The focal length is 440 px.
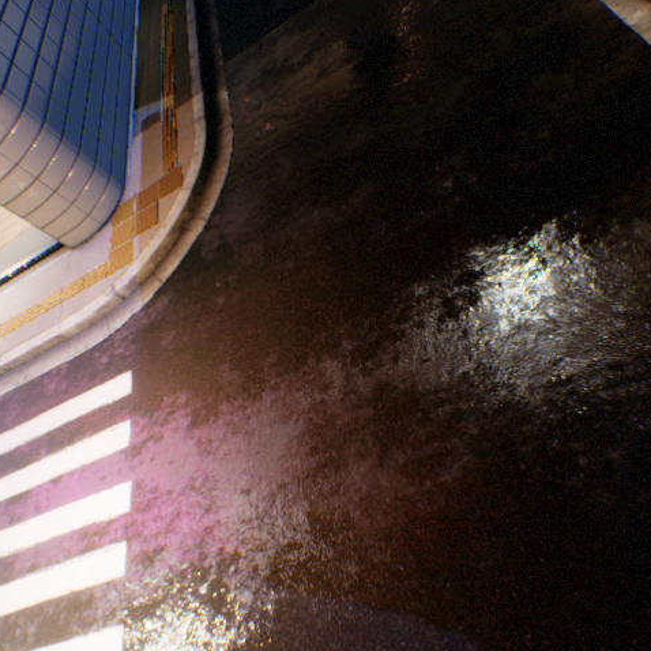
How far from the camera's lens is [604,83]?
450cm

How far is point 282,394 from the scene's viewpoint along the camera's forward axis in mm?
4673

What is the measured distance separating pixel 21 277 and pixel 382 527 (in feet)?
26.2

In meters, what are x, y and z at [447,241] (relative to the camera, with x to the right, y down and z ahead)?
(1.28, -0.86, 4.55)

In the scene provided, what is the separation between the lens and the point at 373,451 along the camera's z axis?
12.9ft

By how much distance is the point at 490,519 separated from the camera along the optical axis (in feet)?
10.6

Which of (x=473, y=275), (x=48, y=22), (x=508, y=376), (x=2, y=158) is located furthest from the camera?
(x=48, y=22)

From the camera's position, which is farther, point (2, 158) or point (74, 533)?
point (2, 158)

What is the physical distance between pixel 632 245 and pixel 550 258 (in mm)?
633

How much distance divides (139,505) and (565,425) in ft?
14.7

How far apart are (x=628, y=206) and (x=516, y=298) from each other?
125 centimetres

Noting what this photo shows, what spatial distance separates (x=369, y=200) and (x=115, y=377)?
415cm

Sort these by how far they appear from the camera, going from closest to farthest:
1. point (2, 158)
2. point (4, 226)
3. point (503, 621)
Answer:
1. point (503, 621)
2. point (2, 158)
3. point (4, 226)

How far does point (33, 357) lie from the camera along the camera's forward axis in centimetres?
717

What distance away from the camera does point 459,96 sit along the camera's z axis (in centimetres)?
538

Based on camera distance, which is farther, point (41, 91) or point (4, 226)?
point (4, 226)

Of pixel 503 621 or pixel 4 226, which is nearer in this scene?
pixel 503 621

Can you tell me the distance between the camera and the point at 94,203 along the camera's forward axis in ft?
23.9

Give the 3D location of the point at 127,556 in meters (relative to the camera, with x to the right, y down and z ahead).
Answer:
(-2.14, 2.52, 4.69)

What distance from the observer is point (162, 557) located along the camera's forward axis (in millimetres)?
4475

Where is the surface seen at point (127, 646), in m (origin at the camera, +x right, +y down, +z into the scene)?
(-1.94, 3.18, 4.22)

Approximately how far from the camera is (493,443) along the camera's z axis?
347 centimetres

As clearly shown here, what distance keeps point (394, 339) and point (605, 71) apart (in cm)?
356
